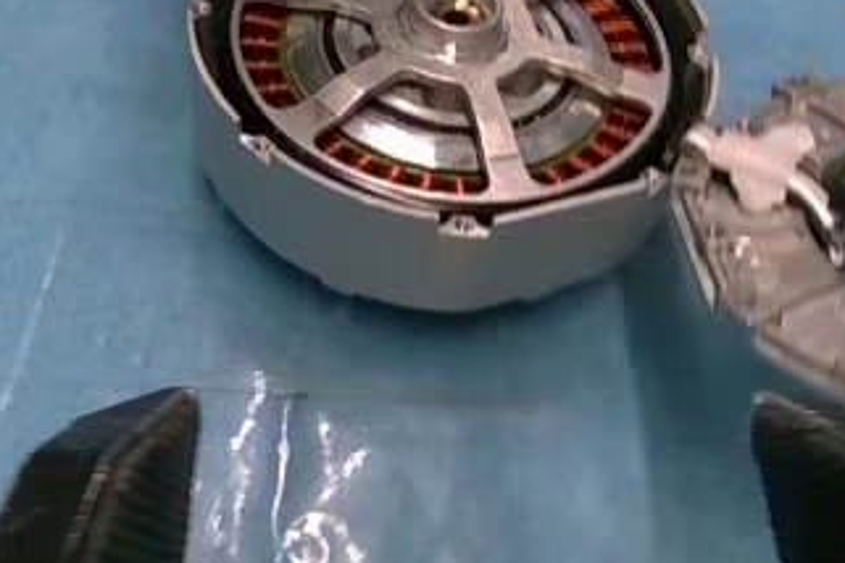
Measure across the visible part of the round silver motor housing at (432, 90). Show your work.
Physical size: about 8.9 cm
Opposite edges: (206, 90), (714, 90)
Size in the image = 714 - 206 = 508 px
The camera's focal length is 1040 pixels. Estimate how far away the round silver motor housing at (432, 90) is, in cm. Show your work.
Distance = focal length * physical size / size in the image = 1040 * 8.9 / 508 = 18.2 cm
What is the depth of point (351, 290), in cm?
17.8
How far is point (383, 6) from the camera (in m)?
0.188
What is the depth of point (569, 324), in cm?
19.1
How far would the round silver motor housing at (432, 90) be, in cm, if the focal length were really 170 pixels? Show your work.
Distance = focal length * physical size / size in the image = 170 * 8.9 / 508 = 3.0 cm
